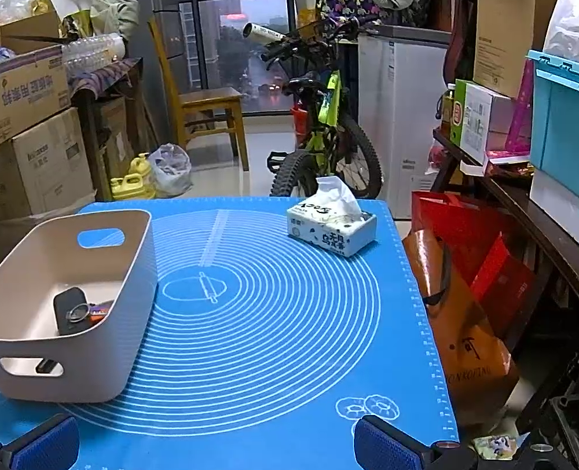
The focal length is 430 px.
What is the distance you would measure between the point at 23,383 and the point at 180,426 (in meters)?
0.192

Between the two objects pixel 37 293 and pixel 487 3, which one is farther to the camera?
pixel 487 3

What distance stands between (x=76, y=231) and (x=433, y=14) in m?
2.244

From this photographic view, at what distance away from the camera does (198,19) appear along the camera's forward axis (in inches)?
120.42

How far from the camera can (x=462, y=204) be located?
4.330ft

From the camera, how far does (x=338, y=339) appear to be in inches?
21.46

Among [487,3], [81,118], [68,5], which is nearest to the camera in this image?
[487,3]

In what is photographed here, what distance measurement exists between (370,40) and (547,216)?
126.8 centimetres

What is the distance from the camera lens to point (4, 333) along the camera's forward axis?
0.477 m

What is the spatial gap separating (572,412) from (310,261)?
56.6 cm

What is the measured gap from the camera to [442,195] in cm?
144.1

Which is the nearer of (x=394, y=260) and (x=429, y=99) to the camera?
(x=394, y=260)

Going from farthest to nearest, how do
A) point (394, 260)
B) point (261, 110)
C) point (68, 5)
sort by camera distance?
1. point (261, 110)
2. point (68, 5)
3. point (394, 260)

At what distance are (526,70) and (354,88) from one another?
4.398 ft

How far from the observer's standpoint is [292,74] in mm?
1582

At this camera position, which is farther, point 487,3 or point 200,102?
point 200,102

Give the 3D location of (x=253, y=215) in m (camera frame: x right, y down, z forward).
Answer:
(-0.070, -0.039, 0.863)

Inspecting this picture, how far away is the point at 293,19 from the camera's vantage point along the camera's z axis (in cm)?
311.6

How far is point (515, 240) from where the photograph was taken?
104.6cm

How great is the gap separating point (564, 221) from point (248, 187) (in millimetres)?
1680

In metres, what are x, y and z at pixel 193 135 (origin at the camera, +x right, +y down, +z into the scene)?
(-0.516, -0.568, 2.340)

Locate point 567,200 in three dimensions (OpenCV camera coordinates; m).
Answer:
(0.603, -0.105, 0.802)

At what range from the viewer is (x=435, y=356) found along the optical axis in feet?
1.696
